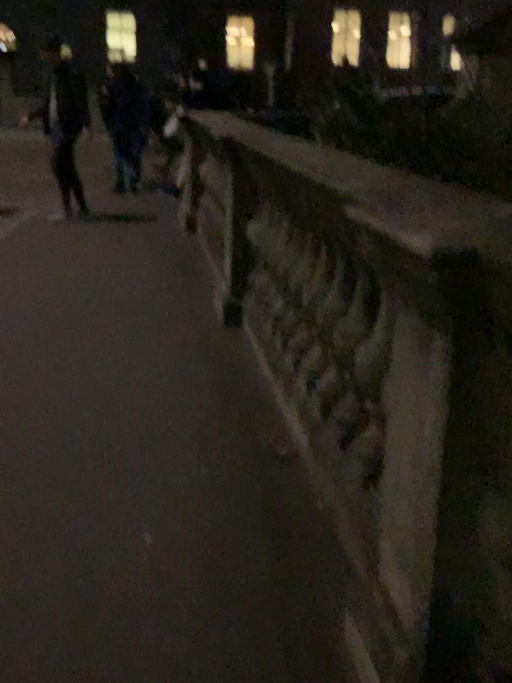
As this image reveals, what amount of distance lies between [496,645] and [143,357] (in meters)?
2.83

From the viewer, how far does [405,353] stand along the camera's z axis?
186 centimetres

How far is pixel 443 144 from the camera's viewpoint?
11.5 feet

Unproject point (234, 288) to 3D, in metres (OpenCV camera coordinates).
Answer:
(-0.12, -0.30, 4.61)

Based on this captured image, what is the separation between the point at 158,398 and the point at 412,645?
209cm

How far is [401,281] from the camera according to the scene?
5.01 ft

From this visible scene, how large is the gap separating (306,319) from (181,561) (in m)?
1.18

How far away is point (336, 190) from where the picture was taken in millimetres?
2242

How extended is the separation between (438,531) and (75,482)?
5.38ft

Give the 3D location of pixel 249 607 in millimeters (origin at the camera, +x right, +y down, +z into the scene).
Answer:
(-17, 702, 2157)

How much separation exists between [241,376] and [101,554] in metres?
1.60

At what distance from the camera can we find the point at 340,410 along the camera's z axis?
8.68 feet

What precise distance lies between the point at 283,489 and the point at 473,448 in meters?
1.40

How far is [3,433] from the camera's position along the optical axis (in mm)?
3218

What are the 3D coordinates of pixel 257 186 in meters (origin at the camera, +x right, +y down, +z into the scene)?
(0.01, -0.78, 4.08)

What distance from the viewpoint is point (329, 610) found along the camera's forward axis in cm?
215

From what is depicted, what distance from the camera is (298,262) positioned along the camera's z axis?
340cm

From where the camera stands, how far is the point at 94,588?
87.7 inches
